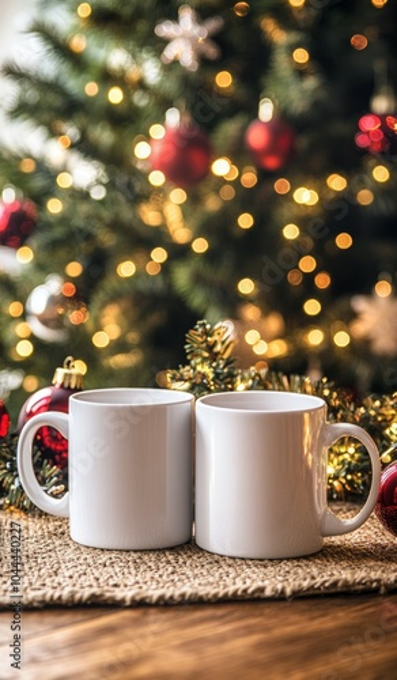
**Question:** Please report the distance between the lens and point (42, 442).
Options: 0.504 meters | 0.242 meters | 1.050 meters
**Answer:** 1.050 meters

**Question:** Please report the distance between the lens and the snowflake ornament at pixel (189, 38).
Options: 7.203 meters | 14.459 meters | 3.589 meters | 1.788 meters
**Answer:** 1.788 meters

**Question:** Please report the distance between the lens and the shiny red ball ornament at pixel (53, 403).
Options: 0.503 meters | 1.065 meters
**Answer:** 1.065 meters

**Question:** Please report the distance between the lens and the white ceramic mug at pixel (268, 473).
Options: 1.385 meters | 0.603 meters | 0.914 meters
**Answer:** 0.914 meters

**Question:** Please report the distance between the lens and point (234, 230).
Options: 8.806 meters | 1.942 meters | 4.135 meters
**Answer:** 1.942 meters

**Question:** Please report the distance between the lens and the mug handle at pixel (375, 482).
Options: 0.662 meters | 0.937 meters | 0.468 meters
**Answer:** 0.937 meters

